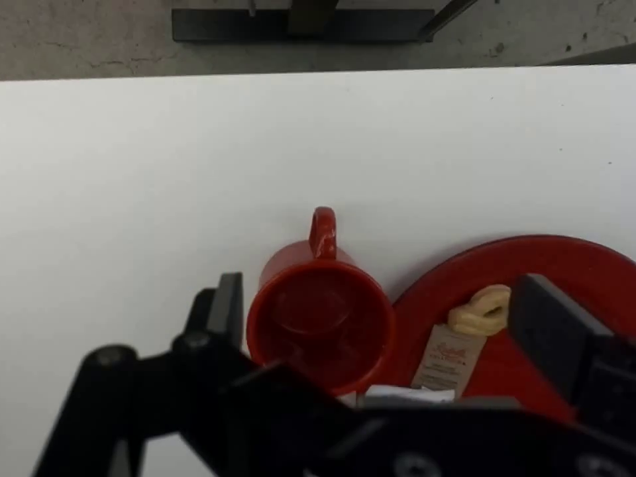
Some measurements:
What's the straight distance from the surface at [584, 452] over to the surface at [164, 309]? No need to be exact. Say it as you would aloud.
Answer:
thirty-three centimetres
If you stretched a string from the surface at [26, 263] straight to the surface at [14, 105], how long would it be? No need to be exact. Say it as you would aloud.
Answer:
twelve centimetres
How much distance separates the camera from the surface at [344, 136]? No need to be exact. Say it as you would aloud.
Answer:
thirty-five centimetres
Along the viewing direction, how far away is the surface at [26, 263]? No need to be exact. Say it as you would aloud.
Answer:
thirty-five centimetres
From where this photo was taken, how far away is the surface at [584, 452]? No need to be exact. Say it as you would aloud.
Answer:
eight centimetres
